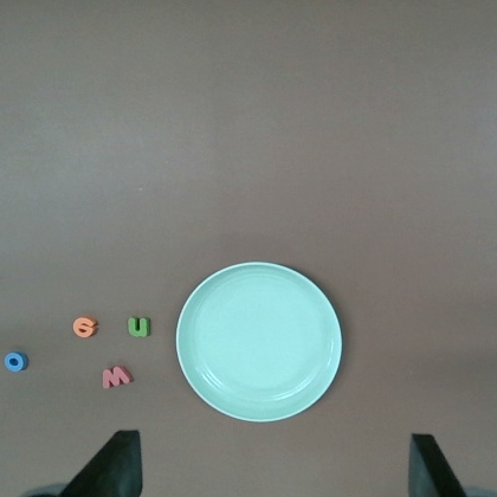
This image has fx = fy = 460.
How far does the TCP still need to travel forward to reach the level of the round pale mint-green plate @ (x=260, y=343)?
0.398 metres.
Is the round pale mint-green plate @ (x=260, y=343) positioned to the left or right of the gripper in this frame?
Pretty sure it's left.
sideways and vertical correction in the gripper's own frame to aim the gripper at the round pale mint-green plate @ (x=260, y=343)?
Go 0.045 metres left and 0.069 metres down.
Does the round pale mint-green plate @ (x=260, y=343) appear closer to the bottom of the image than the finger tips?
No.
